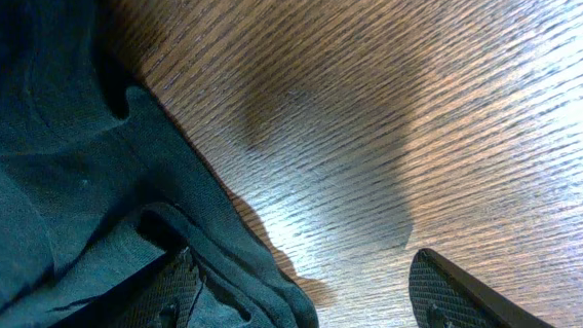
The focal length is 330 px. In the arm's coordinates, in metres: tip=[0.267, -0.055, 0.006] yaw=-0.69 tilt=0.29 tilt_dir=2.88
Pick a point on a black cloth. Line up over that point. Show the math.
Black cloth: at (86, 157)
Where the gripper would land: (315, 222)
Error right in the image ≈ -0.080 m
Error up in the image ≈ 0.015 m
Image right, in the arm's axes = (cos(yaw), sin(yaw)) = (cos(-0.69), sin(-0.69)) = (0.771, -0.637)
Image up, in the arm's axes = (-sin(yaw), cos(yaw)) = (0.637, 0.771)
Move = error right · image right + error up · image up = -0.080 · (0.771, -0.637) + 0.015 · (0.637, 0.771) = (-0.052, 0.063) m
Target = tip + move = (0.267, -0.055) + (-0.052, 0.063) = (0.215, 0.008) m
Distance to move = √((-0.052)² + 0.063²) = 0.082 m
Lined up before the move (within 0.02 m)? 0.082 ≥ 0.02, so no
